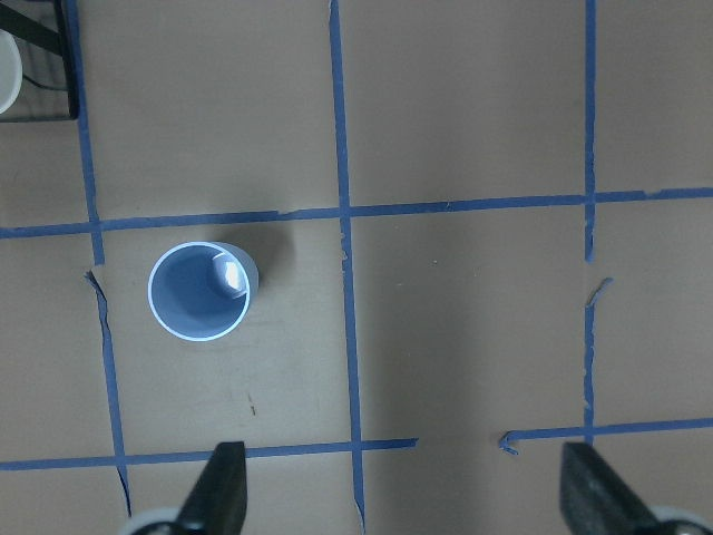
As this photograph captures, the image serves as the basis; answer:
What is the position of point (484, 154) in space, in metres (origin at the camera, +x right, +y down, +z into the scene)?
(0.118, -0.108, 0.496)

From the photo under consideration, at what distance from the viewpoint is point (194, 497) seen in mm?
116

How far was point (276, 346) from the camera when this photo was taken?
515 millimetres

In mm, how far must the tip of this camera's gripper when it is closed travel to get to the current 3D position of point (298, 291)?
358

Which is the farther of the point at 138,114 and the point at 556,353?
the point at 556,353

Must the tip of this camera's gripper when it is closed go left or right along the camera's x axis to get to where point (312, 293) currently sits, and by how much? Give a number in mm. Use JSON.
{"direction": "left", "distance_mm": 60}

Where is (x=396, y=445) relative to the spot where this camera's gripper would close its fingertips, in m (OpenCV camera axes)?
(0.024, 0.125, 0.370)

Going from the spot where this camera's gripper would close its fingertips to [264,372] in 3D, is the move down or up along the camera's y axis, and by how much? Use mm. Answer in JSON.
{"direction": "down", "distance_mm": 48}

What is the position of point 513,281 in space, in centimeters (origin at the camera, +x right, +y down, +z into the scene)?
(15.0, 1.5, 51.2)

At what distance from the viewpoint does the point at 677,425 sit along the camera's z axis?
0.535m

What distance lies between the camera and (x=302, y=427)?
1.724 feet

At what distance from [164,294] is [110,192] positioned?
0.130 meters

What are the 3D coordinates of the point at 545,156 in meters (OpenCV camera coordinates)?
(0.177, -0.106, 0.498)

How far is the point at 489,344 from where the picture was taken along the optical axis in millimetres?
519

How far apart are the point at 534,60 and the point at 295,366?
0.374 metres

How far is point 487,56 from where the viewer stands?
485mm

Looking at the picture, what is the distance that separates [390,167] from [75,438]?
0.417 m

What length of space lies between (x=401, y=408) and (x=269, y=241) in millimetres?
215

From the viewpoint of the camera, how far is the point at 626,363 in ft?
1.723

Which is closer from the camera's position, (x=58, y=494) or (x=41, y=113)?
(x=41, y=113)

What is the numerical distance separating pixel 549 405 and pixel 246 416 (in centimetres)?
31.0

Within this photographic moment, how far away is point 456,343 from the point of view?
51.9 cm

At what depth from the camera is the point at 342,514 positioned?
0.538 m

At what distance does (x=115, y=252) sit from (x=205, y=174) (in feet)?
0.384

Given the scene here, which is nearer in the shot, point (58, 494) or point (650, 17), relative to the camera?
point (650, 17)
